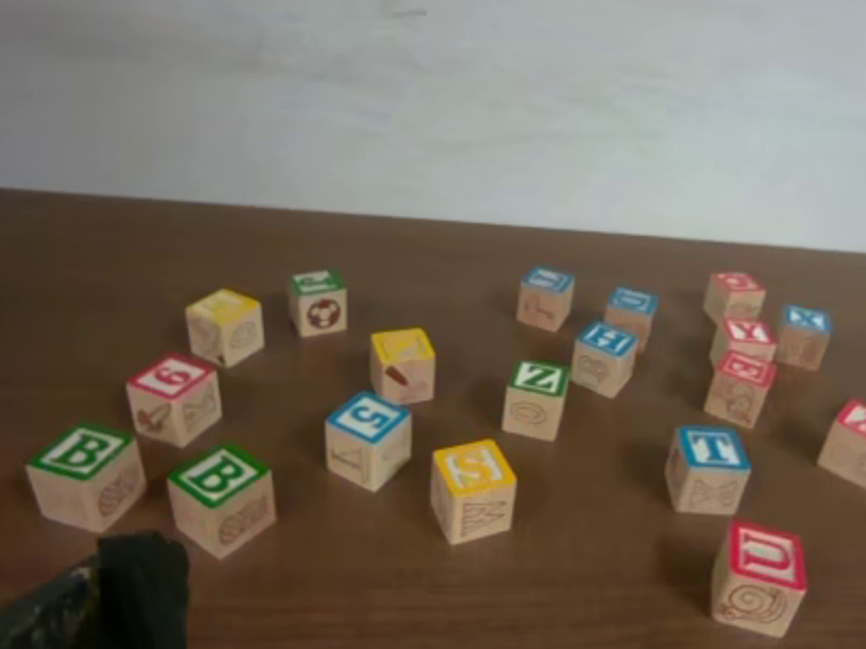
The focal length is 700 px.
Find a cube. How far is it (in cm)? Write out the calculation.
Location: (88, 485)
Opposite edges: (43, 514), (136, 442)
Span in the image = √((136 − 43)² + (514 − 442)²) = 118 px
Actual span ≈ 4.7 cm
Distance = focal length × actual span / span in the image = 700 × 4.7 / 118 = 27.9 cm
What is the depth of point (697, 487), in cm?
33.5
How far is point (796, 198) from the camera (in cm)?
63.2
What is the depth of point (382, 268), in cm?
52.6
